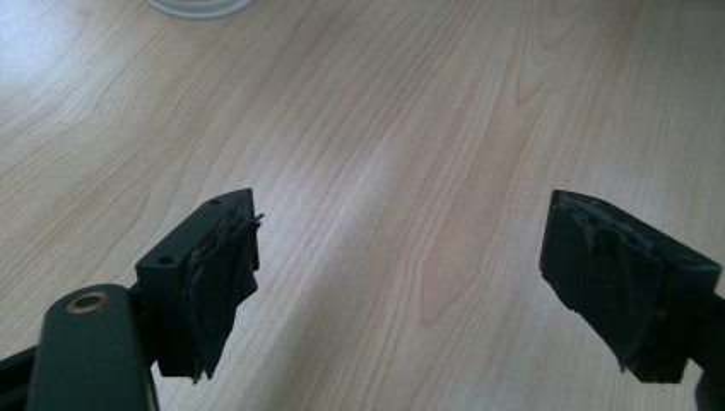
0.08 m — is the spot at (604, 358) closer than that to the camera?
Nope
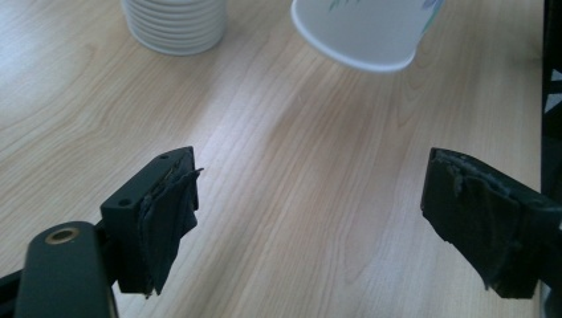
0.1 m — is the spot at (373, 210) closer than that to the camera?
Nope
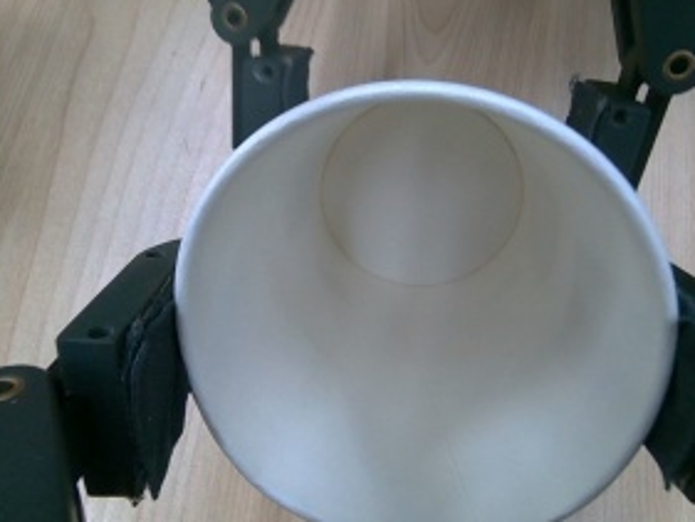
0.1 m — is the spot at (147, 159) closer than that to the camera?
Nope
